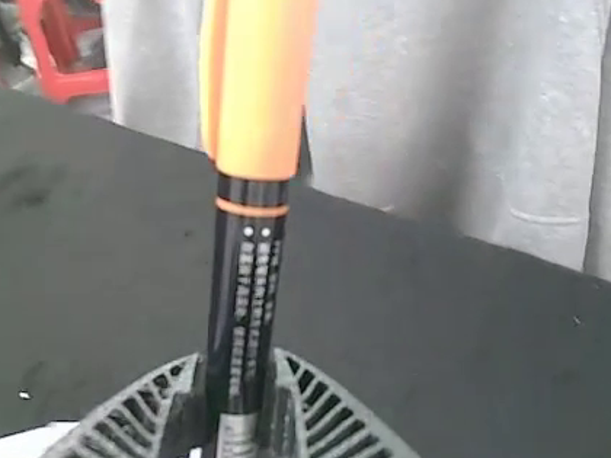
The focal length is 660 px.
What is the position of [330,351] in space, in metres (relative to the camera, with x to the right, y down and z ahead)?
(0.017, 0.083, 0.445)

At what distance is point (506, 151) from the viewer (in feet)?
2.088

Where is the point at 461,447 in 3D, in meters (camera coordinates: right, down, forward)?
(0.091, 0.128, 0.387)

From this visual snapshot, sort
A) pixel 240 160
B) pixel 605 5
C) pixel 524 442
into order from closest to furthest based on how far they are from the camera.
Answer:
pixel 240 160
pixel 524 442
pixel 605 5

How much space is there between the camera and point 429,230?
0.500 meters

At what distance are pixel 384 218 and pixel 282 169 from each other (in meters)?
0.411

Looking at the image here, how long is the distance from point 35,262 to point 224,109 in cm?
49.5

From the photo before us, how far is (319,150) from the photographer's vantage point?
69.3cm

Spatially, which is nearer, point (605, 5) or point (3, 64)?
point (605, 5)

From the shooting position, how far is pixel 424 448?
39.0 cm

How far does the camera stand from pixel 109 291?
0.514 meters

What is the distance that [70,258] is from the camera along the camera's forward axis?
1.788 ft

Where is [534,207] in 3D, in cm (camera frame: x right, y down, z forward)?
(21.4, -2.0, 63.5)

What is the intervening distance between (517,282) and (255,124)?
389 millimetres

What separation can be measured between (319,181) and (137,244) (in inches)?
9.42

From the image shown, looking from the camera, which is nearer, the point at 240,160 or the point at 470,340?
the point at 240,160

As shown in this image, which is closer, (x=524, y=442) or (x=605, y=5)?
(x=524, y=442)

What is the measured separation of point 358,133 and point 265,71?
22.12 inches

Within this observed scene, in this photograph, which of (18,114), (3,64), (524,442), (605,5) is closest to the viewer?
(524,442)

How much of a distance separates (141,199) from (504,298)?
0.316 meters

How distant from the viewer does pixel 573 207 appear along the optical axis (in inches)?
24.15

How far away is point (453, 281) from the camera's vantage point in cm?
46.7

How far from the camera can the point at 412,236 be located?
49.9 centimetres
